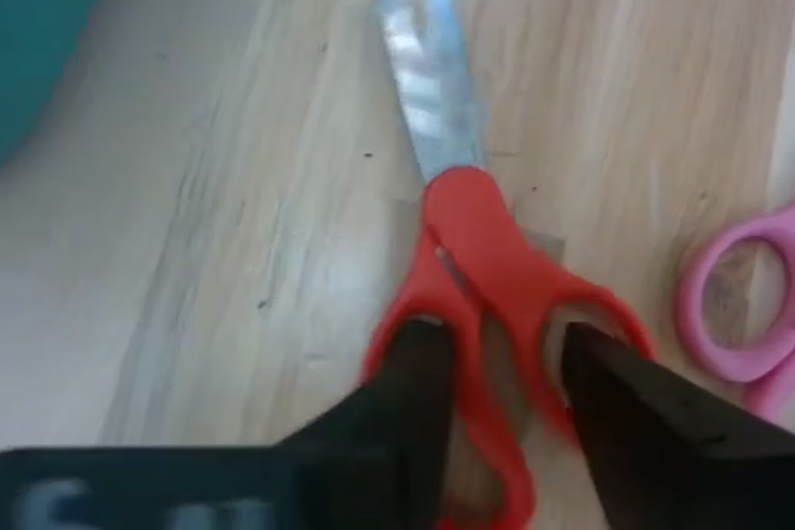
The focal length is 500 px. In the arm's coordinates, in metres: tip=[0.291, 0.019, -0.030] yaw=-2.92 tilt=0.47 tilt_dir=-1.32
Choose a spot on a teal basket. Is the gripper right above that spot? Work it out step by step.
Teal basket: pixel (32, 9)
Going straight down, the gripper lands at: (516, 345)
Offset right in the picture: about -0.092 m
Offset up in the picture: about 0.063 m
Picture right, in the arm's axes = (cos(yaw), sin(yaw)) = (cos(-2.92), sin(-2.92)) = (-0.976, -0.220)
Picture up, in the arm's axes = (-sin(yaw), cos(yaw)) = (0.220, -0.976)
Move = offset right * picture right + offset up * picture up = -0.092 * (-0.976, -0.220) + 0.063 * (0.220, -0.976) = (0.104, -0.041) m
Target = tip + move = (0.291, 0.019) + (0.104, -0.041) = (0.395, -0.022) m
Length of the move = sqrt(0.104^2 + (-0.041)^2) = 0.112 m
Lined up (within 0.02 m)? 0.112 >= 0.02, so no
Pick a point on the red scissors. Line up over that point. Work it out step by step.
Red scissors: pixel (478, 271)
Going straight down, the gripper lands at: (516, 345)
Offset right in the picture: about -0.008 m
Offset up in the picture: about 0.014 m
Picture right, in the arm's axes = (cos(yaw), sin(yaw)) = (cos(-2.92), sin(-2.92)) = (-0.976, -0.220)
Picture up, in the arm's axes = (-sin(yaw), cos(yaw)) = (0.220, -0.976)
Move = offset right * picture right + offset up * picture up = -0.008 * (-0.976, -0.220) + 0.014 * (0.220, -0.976) = (0.011, -0.012) m
Target = tip + move = (0.291, 0.019) + (0.011, -0.012) = (0.302, 0.007) m
Length of the move = sqrt(0.011^2 + (-0.012)^2) = 0.016 m
Lined up before the move (within 0.02 m)? 0.016 < 0.02, so yes
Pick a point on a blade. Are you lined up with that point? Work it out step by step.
Blade: pixel (422, 25)
Going straight down, the gripper lands at: (516, 345)
Offset right in the picture: about -0.019 m
Offset up in the picture: about 0.060 m
Picture right, in the arm's axes = (cos(yaw), sin(yaw)) = (cos(-2.92), sin(-2.92)) = (-0.976, -0.220)
Picture up, in the arm's axes = (-sin(yaw), cos(yaw)) = (0.220, -0.976)
Move = offset right * picture right + offset up * picture up = -0.019 * (-0.976, -0.220) + 0.060 * (0.220, -0.976) = (0.032, -0.054) m
Target = tip + move = (0.291, 0.019) + (0.032, -0.054) = (0.323, -0.035) m
Length of the move = sqrt(0.032^2 + (-0.054)^2) = 0.063 m
Lined up (within 0.02 m)? 0.063 >= 0.02, so no
